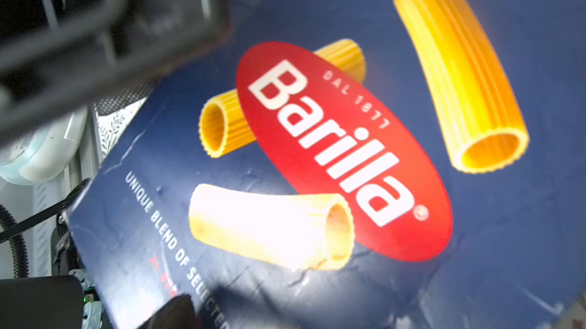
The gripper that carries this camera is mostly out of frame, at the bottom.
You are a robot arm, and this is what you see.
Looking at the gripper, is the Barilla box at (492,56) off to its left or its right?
right
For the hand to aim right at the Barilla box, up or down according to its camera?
up
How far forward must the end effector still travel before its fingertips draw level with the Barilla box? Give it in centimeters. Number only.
1.4
